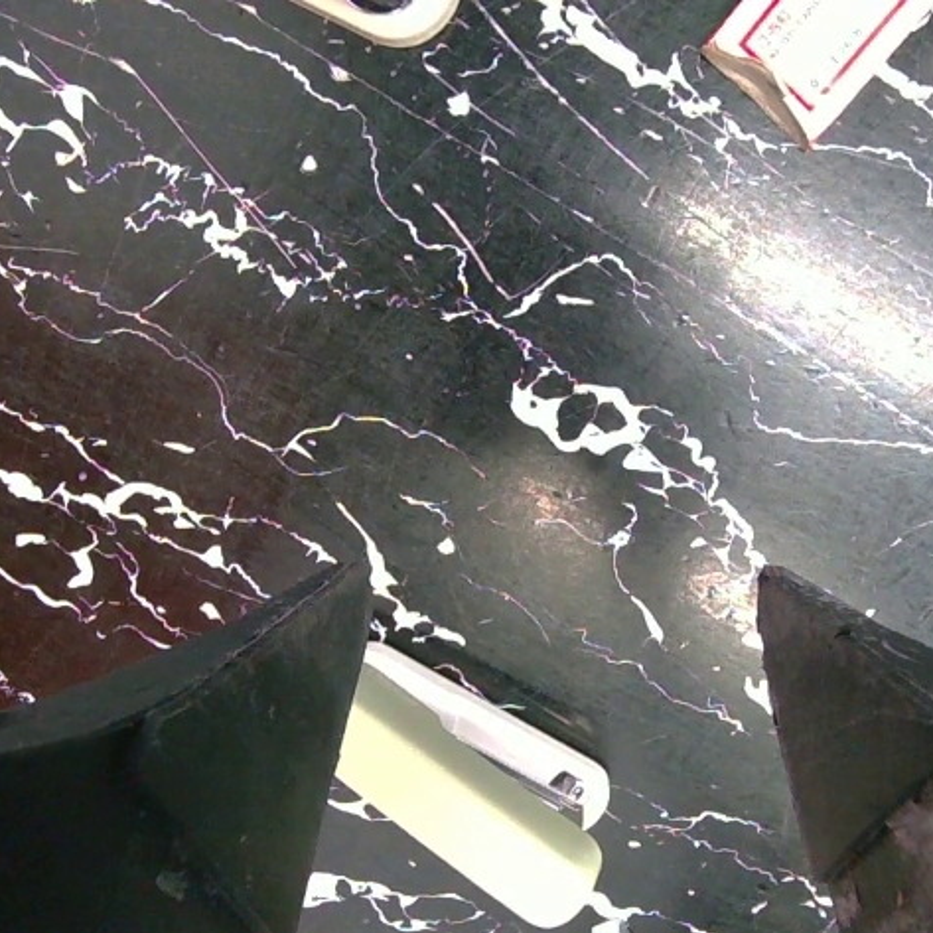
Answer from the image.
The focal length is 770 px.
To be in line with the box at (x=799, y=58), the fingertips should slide 6.2 cm right.
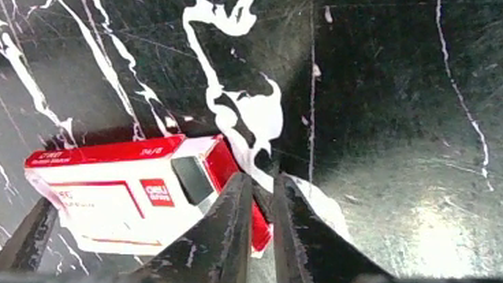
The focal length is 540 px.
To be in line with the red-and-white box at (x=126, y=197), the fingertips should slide 4.2 cm left.
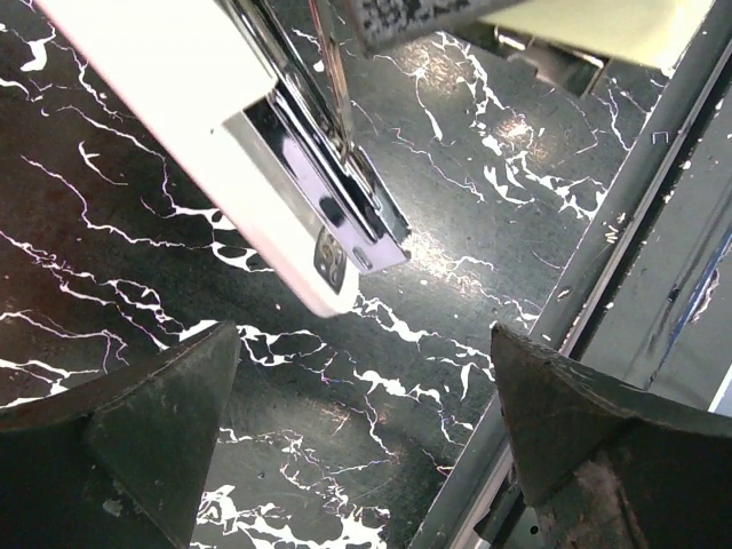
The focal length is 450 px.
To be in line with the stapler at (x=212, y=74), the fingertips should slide 2.6 cm left.
